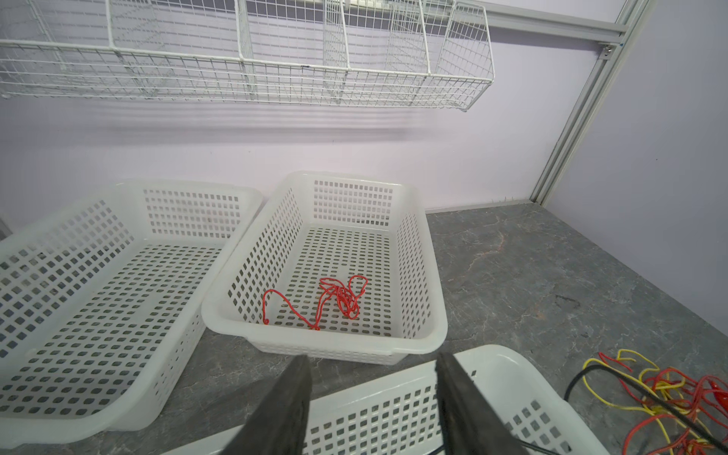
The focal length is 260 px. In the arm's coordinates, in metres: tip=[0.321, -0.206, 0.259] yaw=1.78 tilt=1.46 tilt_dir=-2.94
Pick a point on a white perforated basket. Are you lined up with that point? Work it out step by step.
White perforated basket: at (380, 418)
Spot straight below the gripper: below the picture
Error right in the picture ≈ 0.029 m
Error up in the picture ≈ 0.052 m
Picture right, in the arm's axes = (cos(yaw), sin(yaw)) = (cos(1.78), sin(1.78)) = (-0.208, 0.978)
Picture up, in the arm's axes = (-sin(yaw), cos(yaw)) = (-0.978, -0.208)
Move = error right × picture right + error up × picture up = 0.029 × (-0.208, 0.978) + 0.052 × (-0.978, -0.208) = (-0.057, 0.018) m
New position = tip + move = (0.321, -0.206) + (-0.057, 0.018) = (0.264, -0.188) m
Distance to move = √((-0.057)² + 0.018²) = 0.060 m
Lined up (within 0.02 m)? 0.060 ≥ 0.02, so no
